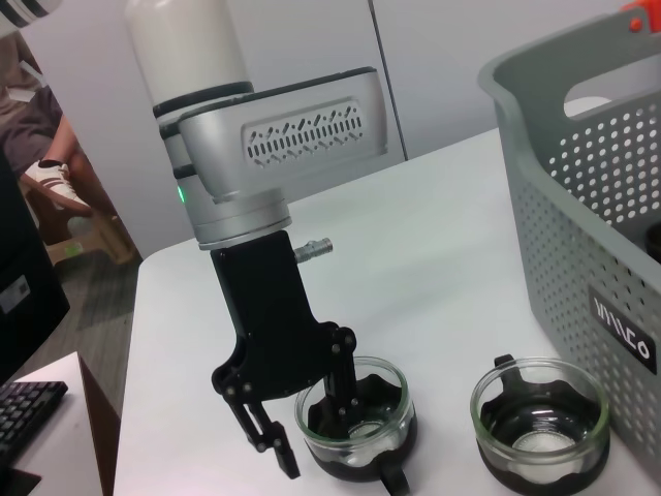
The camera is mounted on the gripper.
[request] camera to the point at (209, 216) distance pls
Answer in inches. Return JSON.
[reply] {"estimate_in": 12.9}
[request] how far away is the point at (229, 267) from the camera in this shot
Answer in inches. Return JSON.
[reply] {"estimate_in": 13.0}
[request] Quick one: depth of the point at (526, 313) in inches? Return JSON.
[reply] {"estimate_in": 18.9}
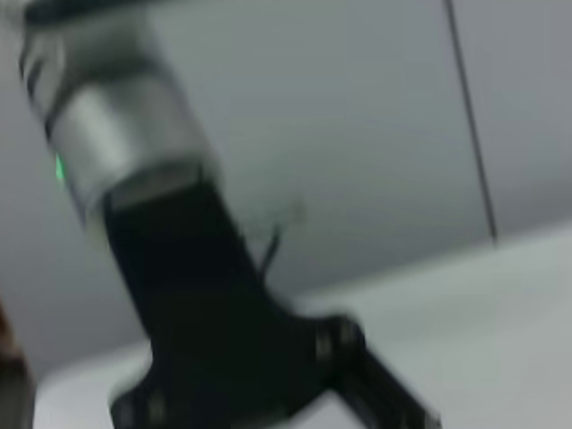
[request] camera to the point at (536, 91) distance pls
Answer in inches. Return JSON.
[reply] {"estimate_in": 31.6}
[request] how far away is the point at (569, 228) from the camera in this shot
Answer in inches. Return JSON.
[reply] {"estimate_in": 30.6}
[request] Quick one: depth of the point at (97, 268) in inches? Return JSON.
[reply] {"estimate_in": 32.9}
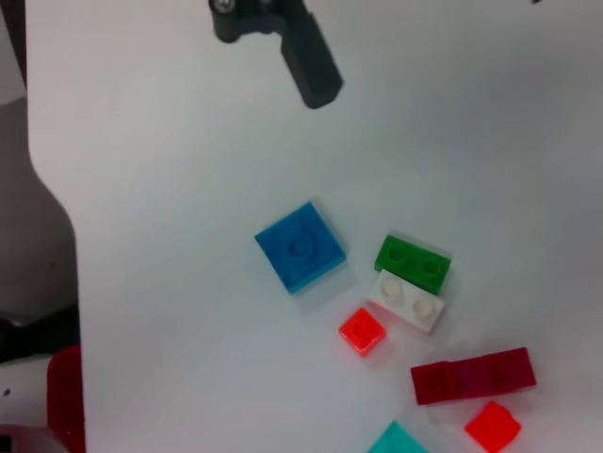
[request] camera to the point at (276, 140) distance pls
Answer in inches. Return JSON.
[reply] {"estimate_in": 11.5}
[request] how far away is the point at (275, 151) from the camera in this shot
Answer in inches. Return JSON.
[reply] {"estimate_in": 11.4}
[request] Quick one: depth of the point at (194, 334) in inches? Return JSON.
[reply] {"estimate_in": 10.4}
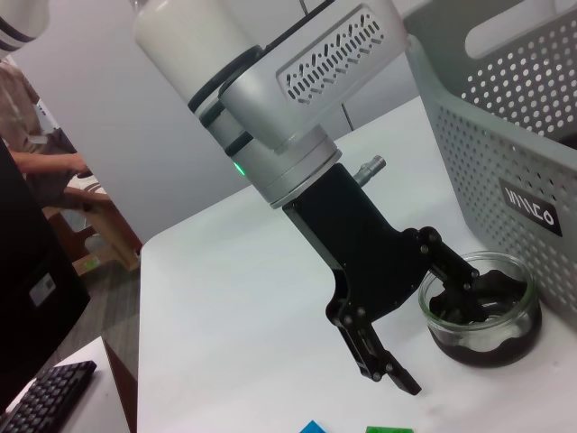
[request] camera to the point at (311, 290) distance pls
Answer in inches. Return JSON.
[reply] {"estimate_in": 20.2}
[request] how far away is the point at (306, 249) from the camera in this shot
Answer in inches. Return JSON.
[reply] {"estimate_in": 22.6}
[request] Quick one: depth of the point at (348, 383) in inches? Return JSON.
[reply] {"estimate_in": 15.9}
